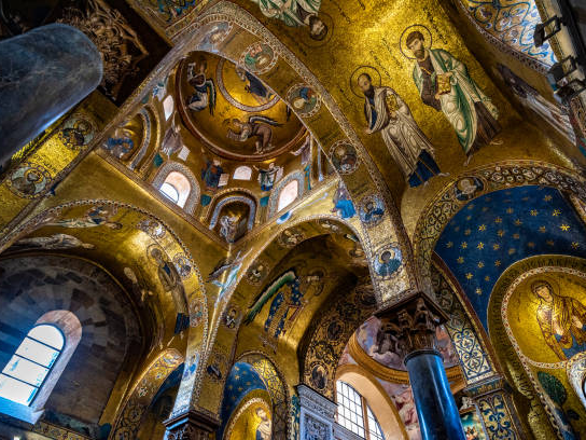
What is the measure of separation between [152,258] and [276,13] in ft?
20.7

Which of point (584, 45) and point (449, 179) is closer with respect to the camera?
point (584, 45)

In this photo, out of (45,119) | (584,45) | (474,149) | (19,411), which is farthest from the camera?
(19,411)

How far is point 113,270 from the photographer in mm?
10454

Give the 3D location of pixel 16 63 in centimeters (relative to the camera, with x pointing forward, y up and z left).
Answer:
(249, 97, 171)

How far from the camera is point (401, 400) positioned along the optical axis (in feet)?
43.7

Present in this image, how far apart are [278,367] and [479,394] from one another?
14.4 feet

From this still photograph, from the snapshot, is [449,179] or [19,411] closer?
[449,179]

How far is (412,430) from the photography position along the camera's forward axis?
12673 mm

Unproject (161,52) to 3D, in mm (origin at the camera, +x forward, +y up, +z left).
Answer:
(5154, 2181, 1714)

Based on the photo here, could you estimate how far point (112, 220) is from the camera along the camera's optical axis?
8875mm

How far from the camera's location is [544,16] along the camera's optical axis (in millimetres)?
3025

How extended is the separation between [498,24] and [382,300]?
3927mm

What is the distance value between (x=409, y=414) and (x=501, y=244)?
8.12 metres

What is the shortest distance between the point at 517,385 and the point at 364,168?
15.9ft

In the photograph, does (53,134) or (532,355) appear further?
(532,355)

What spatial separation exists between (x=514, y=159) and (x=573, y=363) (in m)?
4.21

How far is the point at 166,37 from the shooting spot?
5069mm

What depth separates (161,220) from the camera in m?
9.12

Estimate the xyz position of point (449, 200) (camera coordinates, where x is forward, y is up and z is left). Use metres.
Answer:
(6.96, 0.36, -2.83)

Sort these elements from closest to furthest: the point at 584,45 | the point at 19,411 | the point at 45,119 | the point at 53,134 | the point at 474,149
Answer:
1. the point at 584,45
2. the point at 45,119
3. the point at 53,134
4. the point at 474,149
5. the point at 19,411

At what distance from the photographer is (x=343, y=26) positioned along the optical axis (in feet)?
21.5

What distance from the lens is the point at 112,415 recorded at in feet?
30.9
